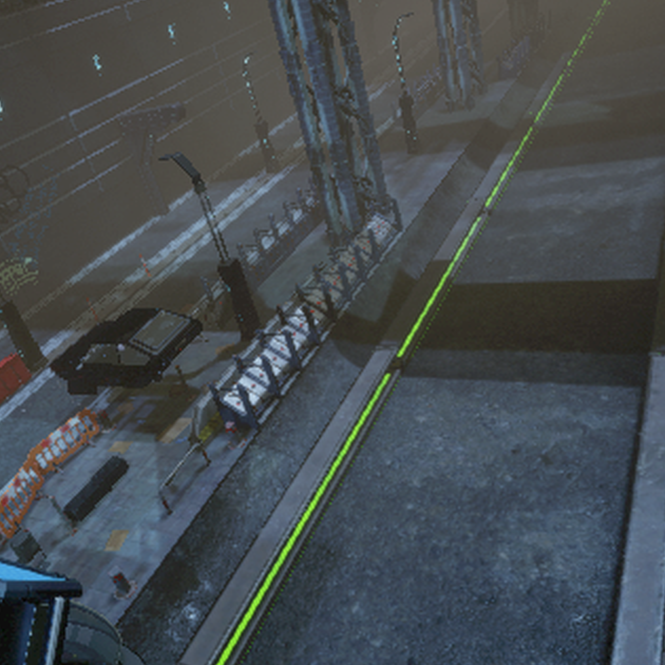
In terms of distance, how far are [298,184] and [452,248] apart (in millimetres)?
11519

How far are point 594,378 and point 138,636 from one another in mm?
11698

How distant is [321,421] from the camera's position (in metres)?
17.3

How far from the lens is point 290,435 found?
16.6 m

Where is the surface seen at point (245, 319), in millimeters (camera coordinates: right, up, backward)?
(-2564, 318, -19549)

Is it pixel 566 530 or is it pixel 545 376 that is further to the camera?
pixel 545 376

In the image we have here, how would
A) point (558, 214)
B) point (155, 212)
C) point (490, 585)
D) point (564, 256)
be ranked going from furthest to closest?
point (155, 212), point (558, 214), point (564, 256), point (490, 585)

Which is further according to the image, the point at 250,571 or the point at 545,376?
the point at 545,376

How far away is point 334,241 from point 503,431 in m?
10.9

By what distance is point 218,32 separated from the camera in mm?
38720

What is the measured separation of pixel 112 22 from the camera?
31310 millimetres

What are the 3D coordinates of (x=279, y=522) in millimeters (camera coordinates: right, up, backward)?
(-1120, -3961, -13718)

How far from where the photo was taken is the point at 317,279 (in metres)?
20.6

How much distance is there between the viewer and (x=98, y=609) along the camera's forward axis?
12311 millimetres

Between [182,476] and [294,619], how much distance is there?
175 inches

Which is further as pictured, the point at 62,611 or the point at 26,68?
the point at 26,68

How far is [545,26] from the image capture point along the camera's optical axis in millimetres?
46344

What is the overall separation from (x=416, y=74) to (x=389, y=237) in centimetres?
2636

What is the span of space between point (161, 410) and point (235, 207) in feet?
52.0

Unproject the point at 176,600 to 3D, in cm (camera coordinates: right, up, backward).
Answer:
(-310, -531, -1284)

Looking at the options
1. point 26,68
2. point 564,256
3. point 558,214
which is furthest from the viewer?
point 26,68

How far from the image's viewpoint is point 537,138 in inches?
1277

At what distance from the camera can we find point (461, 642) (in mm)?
11317
